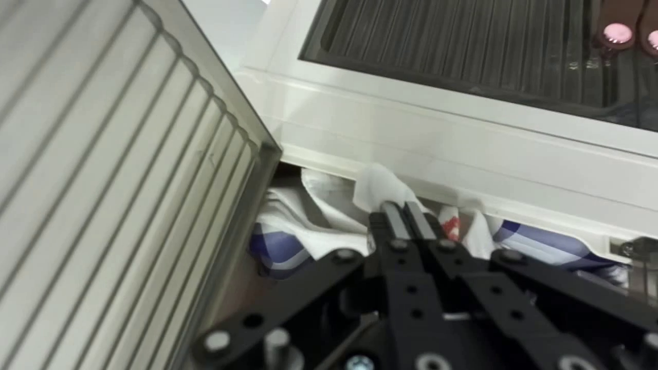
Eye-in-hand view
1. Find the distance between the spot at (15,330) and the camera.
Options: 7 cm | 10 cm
10 cm
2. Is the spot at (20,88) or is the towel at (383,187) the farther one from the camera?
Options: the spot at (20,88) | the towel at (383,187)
the towel at (383,187)
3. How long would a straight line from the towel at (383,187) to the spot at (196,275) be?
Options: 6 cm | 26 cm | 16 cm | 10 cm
10 cm
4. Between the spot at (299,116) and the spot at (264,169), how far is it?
4 cm
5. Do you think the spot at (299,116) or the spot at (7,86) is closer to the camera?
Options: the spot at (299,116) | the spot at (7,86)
the spot at (7,86)
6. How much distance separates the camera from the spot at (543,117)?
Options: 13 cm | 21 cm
21 cm
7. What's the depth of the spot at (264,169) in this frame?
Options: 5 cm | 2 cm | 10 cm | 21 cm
21 cm
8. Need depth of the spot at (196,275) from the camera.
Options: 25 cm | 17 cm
17 cm
